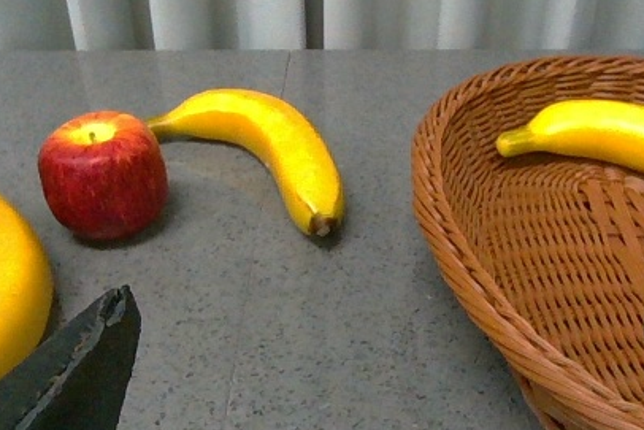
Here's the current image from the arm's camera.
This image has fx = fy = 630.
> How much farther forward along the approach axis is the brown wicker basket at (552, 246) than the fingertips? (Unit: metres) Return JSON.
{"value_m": 0.195}
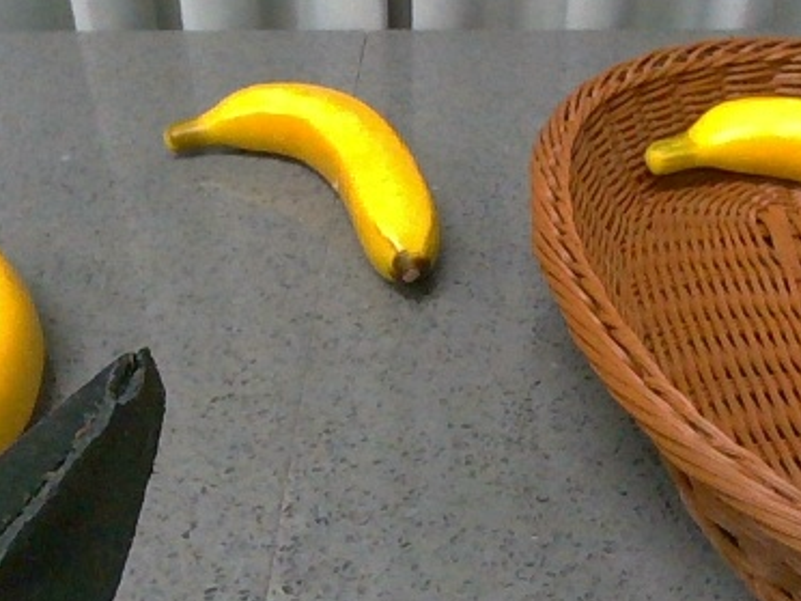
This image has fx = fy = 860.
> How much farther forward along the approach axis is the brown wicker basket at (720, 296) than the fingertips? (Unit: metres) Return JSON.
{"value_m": 0.195}
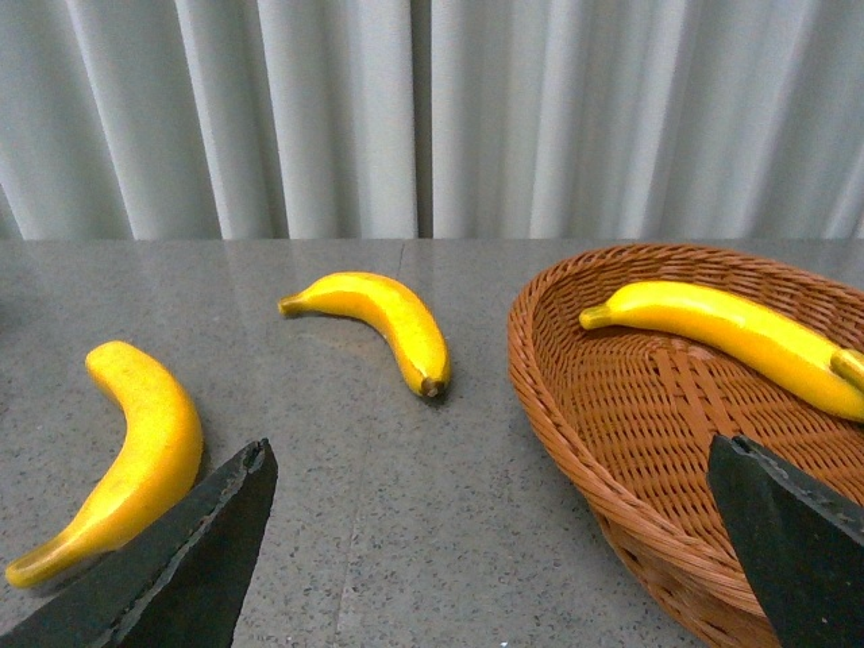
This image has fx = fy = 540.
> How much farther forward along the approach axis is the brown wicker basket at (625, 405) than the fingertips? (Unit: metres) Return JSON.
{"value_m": 0.195}
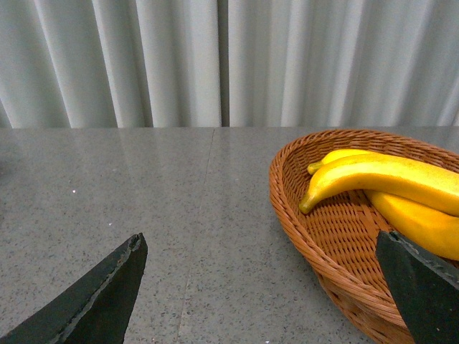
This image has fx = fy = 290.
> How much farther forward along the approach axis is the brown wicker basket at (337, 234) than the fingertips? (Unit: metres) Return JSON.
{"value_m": 0.165}
